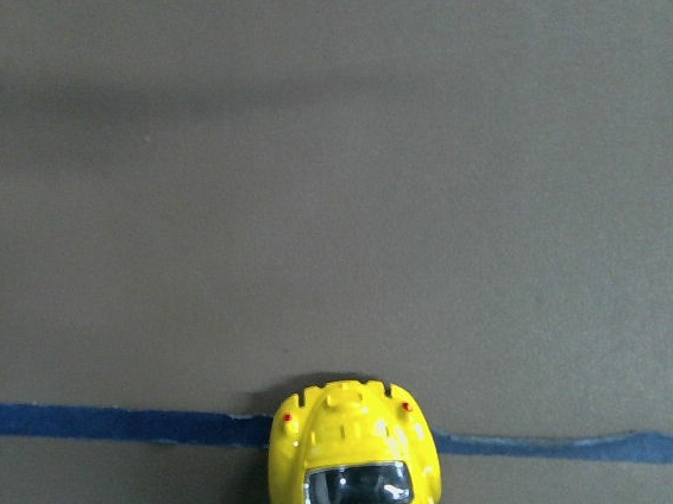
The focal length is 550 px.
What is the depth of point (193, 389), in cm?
16.9
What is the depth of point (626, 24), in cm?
16.4
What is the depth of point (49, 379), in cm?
17.0
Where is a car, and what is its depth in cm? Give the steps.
Location: (354, 466)
Edges: (269, 475), (440, 475)
Size in pixels = 440 − 269 = 171 px
Real size ≈ 4.5 cm
Depth = focal length × real size / size in pixels = 550 × 4.5 / 171 = 14.5 cm
